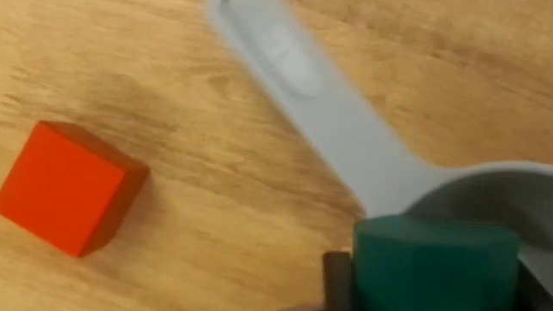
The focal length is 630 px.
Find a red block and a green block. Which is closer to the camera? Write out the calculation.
Red block: pixel (55, 186), depth ~ 19.6 cm
Green block: pixel (441, 294), depth ~ 13.7 cm
Compare the depths: 13.7 < 19.6
Answer: green block
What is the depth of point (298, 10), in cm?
21.7
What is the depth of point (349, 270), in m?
0.152
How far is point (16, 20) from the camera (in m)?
0.218
